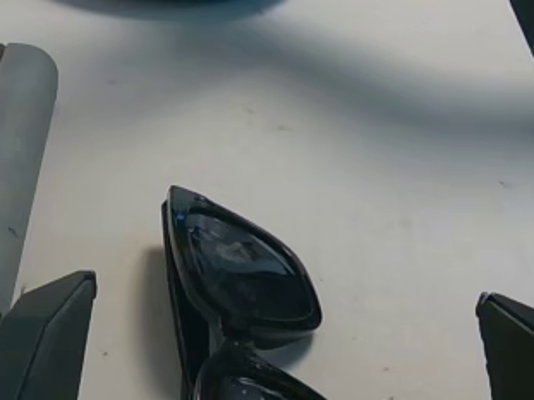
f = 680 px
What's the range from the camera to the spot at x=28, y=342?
Roughly 0.093 metres.
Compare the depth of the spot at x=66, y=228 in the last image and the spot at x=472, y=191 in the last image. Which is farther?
It's the spot at x=472, y=191 in the last image.
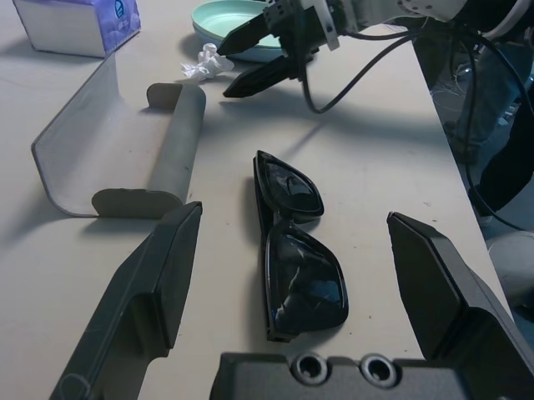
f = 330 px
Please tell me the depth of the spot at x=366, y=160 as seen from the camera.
Roughly 0.329 metres from the viewpoint.
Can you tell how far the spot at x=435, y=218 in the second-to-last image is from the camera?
Maybe 0.311 metres.
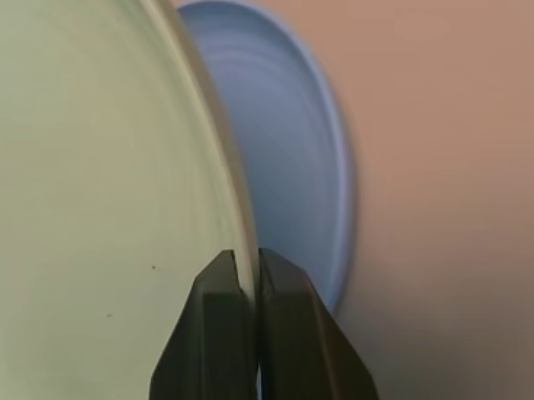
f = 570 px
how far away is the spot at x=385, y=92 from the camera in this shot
Depth: 0.231 metres.
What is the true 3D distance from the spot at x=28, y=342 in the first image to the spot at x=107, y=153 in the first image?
About 0.234 metres.
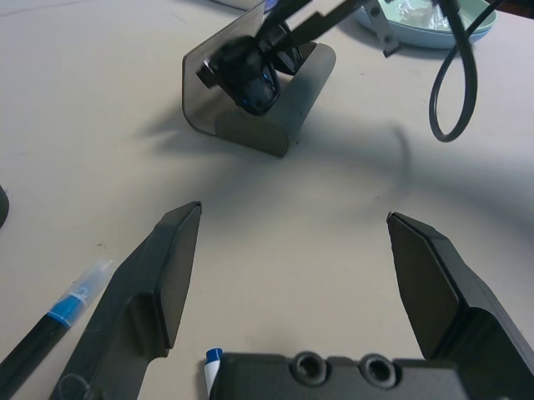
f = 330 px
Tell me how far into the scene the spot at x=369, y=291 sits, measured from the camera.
I'd estimate 0.187 metres.
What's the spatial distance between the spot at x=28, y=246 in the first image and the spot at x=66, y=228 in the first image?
Approximately 0.017 metres.
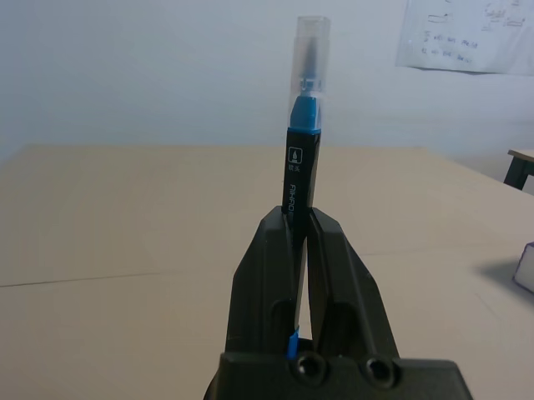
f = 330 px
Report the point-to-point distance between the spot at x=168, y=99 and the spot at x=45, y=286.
That's roughly 0.674 metres.
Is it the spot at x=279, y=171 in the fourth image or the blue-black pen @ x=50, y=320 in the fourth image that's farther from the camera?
It would be the spot at x=279, y=171 in the fourth image.
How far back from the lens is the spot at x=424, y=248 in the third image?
0.214 metres, roughly.
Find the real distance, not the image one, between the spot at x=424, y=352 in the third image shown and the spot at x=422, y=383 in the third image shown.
~0.010 metres
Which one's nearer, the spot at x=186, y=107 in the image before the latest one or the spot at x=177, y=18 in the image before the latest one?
It's the spot at x=186, y=107 in the image before the latest one.
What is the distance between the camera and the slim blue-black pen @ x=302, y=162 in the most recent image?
Depth: 0.109 metres.
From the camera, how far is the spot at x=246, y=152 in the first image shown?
Around 0.335 metres.
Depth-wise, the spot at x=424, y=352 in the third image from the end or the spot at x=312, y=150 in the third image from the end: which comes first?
The spot at x=424, y=352 in the third image from the end, by the look of it.
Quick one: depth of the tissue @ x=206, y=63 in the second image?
0.429 metres, roughly.
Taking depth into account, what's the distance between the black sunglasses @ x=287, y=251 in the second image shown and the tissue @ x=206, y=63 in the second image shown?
About 0.314 metres.
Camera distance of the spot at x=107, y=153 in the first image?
Depth: 0.320 metres.
